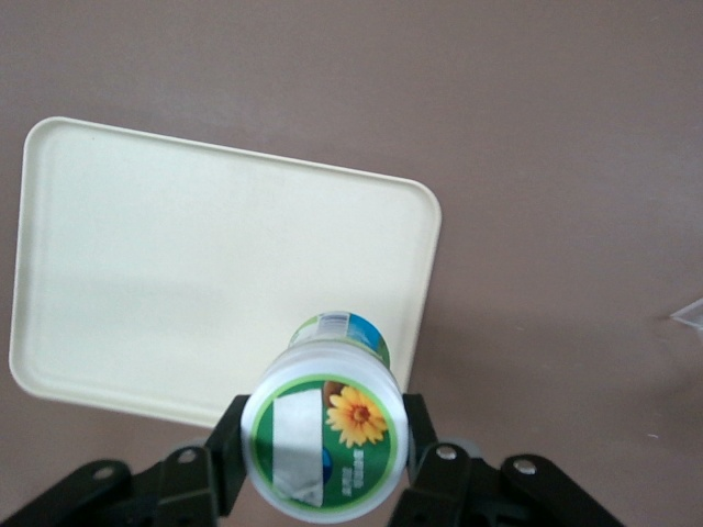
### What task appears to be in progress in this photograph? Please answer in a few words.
Moving a container with a gripper

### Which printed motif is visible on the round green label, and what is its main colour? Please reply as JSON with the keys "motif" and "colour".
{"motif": "flower", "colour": "yellow"}

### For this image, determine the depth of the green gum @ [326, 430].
0.129 metres

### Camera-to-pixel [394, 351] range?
0.411 metres

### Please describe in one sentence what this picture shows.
A black gripper holds a white container with a green label beside a shallow off-white tray on a brownish surface.

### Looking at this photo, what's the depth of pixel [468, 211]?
0.394 metres

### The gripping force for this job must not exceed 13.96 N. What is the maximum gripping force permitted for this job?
The maximum permitted gripping force is 13.96 N.

